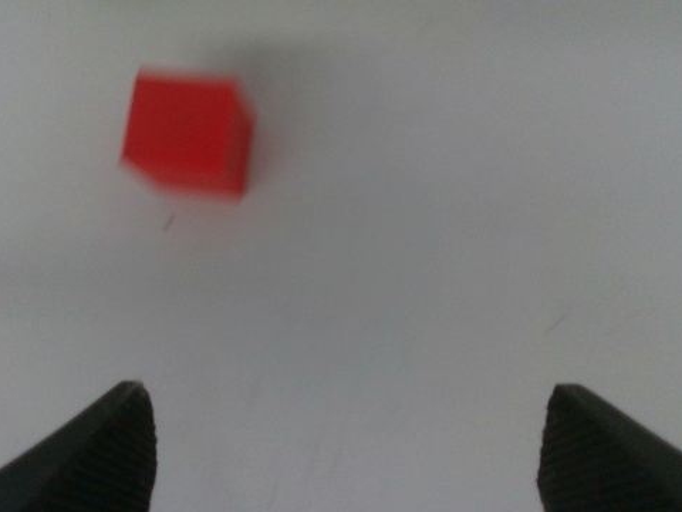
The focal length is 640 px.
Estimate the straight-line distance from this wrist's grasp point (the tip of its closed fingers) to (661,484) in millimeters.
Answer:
52

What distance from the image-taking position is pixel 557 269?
344 millimetres

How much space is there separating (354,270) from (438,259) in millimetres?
45

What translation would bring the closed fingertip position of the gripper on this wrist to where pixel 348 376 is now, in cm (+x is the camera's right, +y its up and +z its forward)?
(0.2, -3.3, 22.5)

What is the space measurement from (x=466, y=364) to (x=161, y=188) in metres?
0.191

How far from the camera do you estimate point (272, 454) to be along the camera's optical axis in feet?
1.123

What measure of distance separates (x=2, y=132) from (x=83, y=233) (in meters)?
0.077

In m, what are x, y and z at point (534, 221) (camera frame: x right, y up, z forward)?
(0.103, 0.019, 0.348)

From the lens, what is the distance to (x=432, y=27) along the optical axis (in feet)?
1.196

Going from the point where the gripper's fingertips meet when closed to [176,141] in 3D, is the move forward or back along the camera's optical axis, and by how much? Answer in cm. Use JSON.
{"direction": "forward", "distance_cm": 17.3}

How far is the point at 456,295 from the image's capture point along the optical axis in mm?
346

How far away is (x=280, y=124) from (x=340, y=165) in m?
0.042

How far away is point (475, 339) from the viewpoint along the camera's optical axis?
343 mm

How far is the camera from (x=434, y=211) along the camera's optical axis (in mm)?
352

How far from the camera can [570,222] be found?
1.138 feet

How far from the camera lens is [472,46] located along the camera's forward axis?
0.362m

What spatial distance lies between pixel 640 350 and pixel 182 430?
243 mm

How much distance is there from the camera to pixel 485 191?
35.2cm

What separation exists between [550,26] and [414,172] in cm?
11.0

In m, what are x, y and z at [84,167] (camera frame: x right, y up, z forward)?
(-0.147, 0.051, 0.363)

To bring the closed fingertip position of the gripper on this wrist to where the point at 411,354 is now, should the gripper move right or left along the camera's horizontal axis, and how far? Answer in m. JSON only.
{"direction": "right", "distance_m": 0.036}

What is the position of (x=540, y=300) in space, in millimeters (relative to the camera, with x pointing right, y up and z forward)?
(105, -23, 343)
